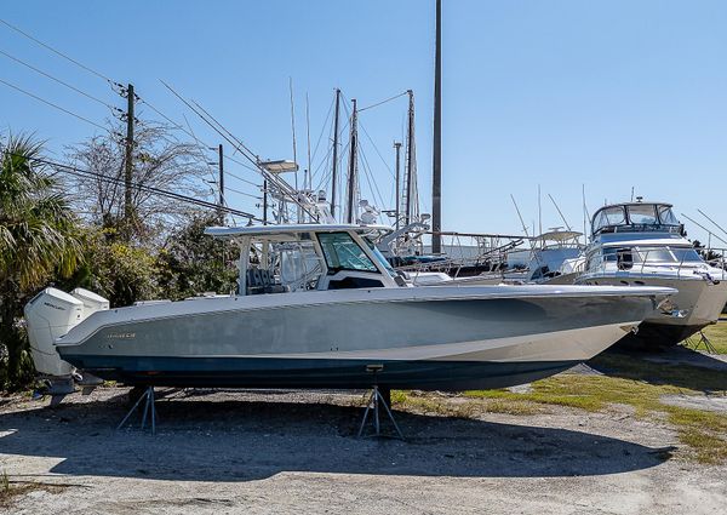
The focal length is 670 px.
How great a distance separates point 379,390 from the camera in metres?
8.14

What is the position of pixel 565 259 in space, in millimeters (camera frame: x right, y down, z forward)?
(5832, 70, 19469)

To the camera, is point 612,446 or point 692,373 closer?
point 612,446

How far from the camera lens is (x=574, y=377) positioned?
11969 millimetres

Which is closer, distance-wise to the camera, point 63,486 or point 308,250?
point 63,486

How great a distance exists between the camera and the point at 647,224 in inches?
693

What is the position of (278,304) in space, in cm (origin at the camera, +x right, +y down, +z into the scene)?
(-97, 54, 762)

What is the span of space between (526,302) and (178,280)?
8.78 m

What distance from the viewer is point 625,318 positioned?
304 inches

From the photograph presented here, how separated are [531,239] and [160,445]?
571cm

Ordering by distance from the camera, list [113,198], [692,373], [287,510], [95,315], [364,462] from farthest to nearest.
[113,198] → [692,373] → [95,315] → [364,462] → [287,510]

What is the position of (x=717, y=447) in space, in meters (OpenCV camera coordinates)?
(3.71, 1.99, 7.06)

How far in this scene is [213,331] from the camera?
7844mm

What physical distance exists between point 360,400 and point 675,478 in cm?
449

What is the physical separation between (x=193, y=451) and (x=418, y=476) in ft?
8.14

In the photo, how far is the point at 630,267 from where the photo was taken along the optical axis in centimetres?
1502

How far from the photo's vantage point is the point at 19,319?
33.3 feet

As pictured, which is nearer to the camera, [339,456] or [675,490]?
[675,490]

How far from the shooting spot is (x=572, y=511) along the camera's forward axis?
5.29 m

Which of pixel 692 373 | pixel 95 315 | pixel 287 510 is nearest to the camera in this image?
pixel 287 510

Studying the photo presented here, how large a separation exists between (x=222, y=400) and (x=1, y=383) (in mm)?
3323

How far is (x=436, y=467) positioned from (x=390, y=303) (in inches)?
72.5

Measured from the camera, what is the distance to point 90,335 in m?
8.23
